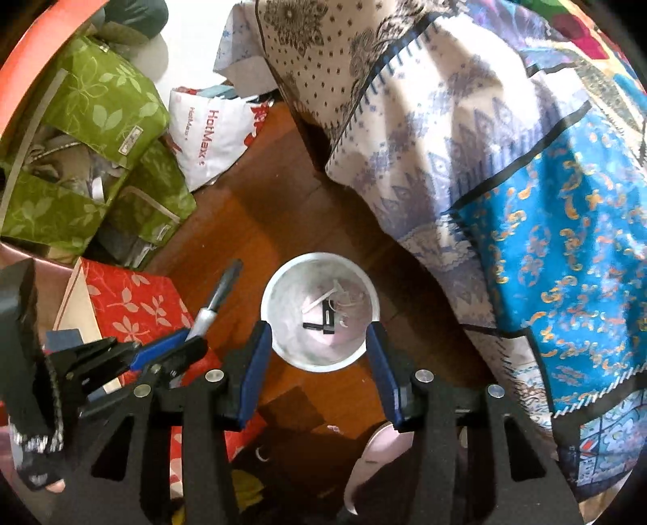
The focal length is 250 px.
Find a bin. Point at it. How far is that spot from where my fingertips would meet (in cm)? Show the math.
Where the fingertips would meet: pixel (317, 335), depth ~ 12.9 cm
Bin: pixel (283, 347), depth ~ 39.1 cm
Forward = object depth - fingertip depth = 39.1 - 12.9 = 26.2 cm
Right of the fingertips ~ -5.4 cm
Down from the fingertips ~ 9.4 cm
Straight-line distance = sqrt(forward**2 + right**2 + down**2) = sqrt(26.2**2 + (-5.4)**2 + 9.4**2) = 28.4 cm
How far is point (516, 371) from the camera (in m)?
0.16
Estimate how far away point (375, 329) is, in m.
0.11
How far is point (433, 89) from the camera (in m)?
0.12
